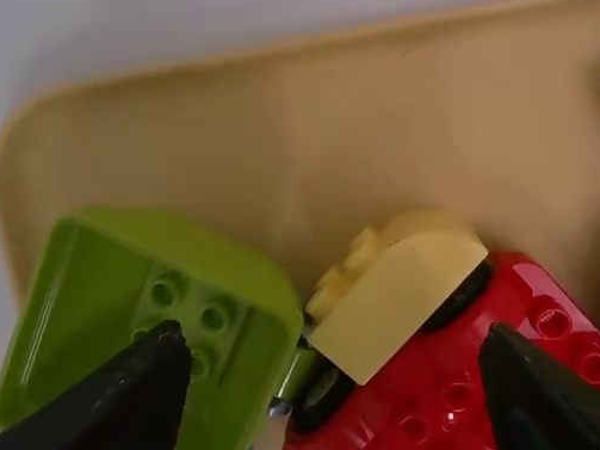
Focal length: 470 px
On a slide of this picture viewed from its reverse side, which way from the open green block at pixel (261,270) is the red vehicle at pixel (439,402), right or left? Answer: left
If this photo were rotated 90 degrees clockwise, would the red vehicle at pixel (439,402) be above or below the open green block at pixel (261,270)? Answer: below
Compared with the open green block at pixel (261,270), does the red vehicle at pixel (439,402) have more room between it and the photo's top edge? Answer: yes
